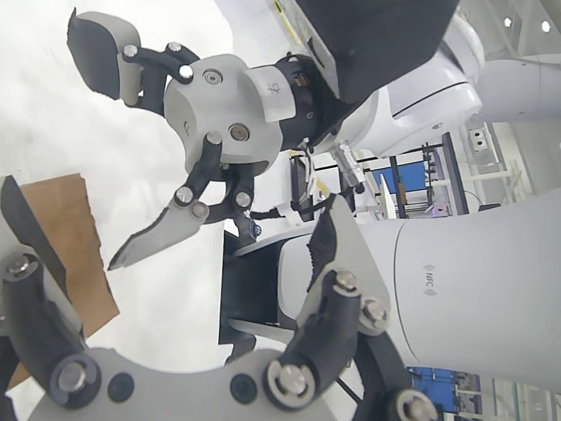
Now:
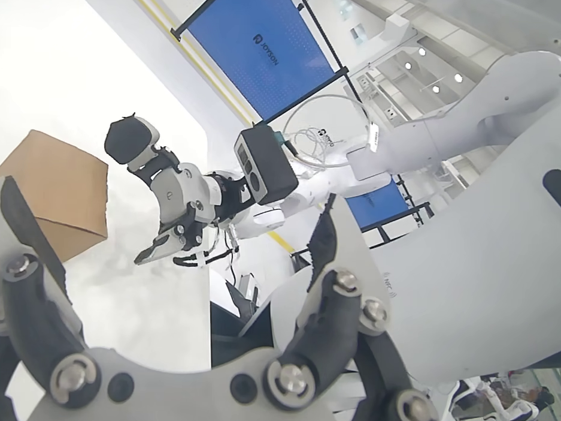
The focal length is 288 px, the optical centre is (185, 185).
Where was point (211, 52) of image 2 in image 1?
out of view
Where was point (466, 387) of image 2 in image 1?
hidden
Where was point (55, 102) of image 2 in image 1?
[2, 1]
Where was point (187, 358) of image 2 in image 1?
[195, 340]
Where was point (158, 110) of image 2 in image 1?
out of view
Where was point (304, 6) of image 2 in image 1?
out of view
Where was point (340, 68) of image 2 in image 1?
out of view
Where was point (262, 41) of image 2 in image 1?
out of view
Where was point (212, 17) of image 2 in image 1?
out of view
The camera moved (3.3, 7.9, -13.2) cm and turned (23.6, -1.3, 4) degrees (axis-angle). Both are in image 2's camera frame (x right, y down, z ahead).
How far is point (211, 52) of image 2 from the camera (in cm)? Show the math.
In image 1: out of view, so can't triangulate
Depth by eye ≈ 299.4 cm
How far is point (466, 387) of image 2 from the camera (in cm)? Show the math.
In image 1: hidden, so can't triangulate
Depth by eye ≈ 212.3 cm
